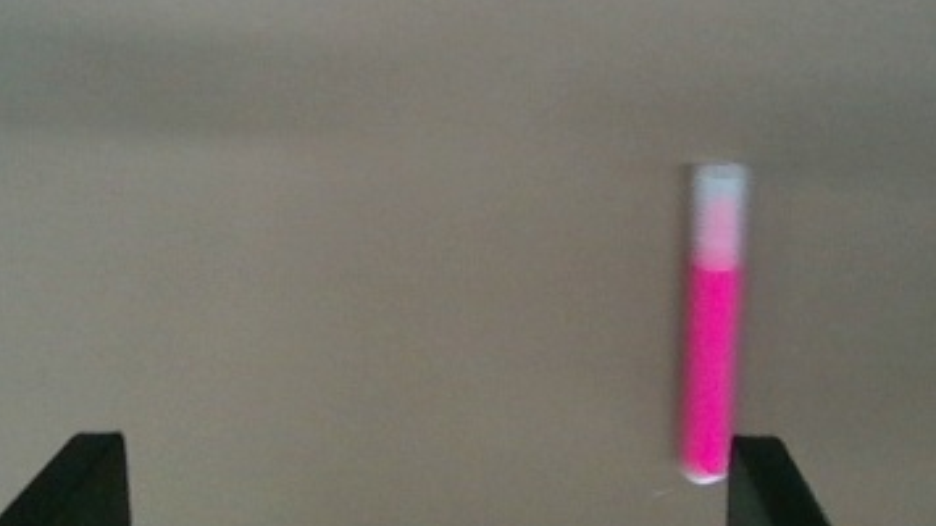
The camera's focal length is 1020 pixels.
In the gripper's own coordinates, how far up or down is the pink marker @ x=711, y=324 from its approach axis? Move 3.1 centimeters down.
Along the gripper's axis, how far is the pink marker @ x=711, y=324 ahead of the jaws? Looks like 19.8 centimeters.
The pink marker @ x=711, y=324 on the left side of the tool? Nope.
